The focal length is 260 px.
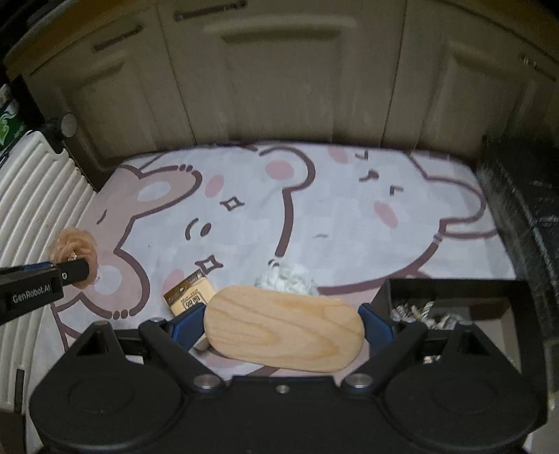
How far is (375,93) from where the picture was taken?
14.74 inches

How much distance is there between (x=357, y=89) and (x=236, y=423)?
49.2 centimetres

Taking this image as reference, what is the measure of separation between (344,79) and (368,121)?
0.095 meters

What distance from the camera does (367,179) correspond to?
0.419 metres

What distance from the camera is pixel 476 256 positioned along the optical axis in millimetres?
298

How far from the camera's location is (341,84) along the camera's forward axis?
387 mm

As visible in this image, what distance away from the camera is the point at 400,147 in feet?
1.442

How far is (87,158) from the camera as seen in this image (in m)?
0.494

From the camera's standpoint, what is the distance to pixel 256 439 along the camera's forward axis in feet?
0.132

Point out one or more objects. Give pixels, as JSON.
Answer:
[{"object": "white fluffy scrunchie", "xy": [288, 281]}, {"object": "black box", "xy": [454, 290]}, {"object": "small brown packet", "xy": [190, 292]}]

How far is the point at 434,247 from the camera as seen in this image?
1.058ft

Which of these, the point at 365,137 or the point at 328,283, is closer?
the point at 328,283

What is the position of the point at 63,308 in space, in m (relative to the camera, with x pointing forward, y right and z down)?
(0.339, -0.370, 0.104)

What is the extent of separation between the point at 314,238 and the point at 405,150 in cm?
27.4

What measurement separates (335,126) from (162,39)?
1.205 ft

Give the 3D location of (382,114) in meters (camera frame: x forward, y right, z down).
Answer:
(0.403, 0.200, -0.248)

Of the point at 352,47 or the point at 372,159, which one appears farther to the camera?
the point at 372,159
